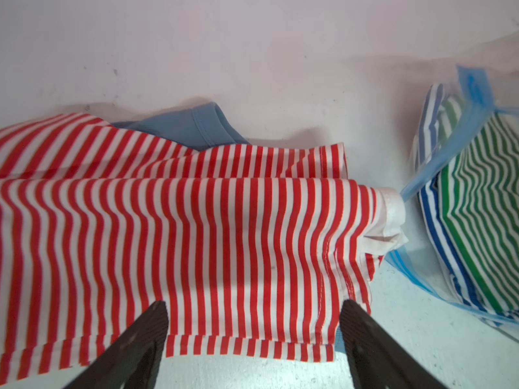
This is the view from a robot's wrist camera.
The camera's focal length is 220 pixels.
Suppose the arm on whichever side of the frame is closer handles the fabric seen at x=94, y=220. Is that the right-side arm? no
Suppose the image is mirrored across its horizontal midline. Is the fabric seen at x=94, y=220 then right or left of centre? left
